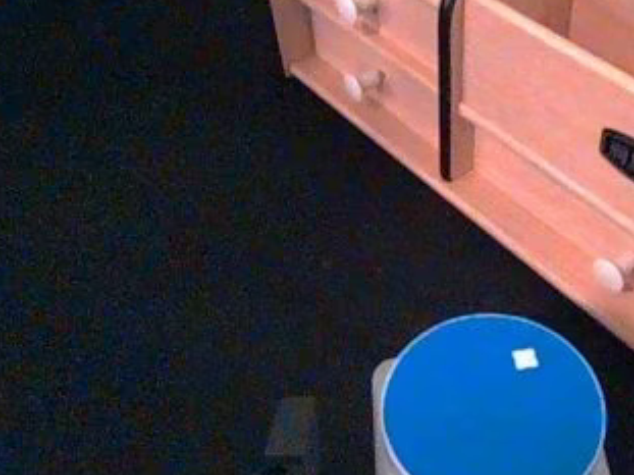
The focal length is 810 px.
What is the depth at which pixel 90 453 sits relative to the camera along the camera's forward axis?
26.5 cm

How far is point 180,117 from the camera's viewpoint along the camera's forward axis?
0.37m

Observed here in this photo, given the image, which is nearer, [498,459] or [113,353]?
[498,459]

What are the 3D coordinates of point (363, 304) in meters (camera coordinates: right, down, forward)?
(0.017, 0.024, 0.287)

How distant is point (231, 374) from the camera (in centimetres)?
27.7

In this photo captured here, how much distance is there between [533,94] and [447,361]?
0.317ft

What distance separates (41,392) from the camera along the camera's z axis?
28.2cm

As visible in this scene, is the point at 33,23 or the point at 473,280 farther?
the point at 33,23

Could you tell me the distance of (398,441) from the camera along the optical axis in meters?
0.19

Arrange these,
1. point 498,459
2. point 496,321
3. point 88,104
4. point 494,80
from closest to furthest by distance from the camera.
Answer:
point 498,459 → point 496,321 → point 494,80 → point 88,104

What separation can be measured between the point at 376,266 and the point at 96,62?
7.62 inches

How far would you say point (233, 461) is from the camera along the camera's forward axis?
25.5 centimetres

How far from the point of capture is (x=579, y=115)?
0.763 feet

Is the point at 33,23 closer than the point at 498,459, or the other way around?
the point at 498,459

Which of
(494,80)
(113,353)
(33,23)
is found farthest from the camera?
(33,23)

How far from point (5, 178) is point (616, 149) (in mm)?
253

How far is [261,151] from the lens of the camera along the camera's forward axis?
0.35 metres

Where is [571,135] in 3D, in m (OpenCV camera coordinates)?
(0.079, -0.031, 0.240)

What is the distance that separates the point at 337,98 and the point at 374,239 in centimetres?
8.2

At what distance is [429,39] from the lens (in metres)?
0.29

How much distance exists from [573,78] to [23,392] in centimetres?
20.3

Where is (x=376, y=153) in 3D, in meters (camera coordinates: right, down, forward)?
(0.025, -0.035, 0.339)

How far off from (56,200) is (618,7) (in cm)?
23.3
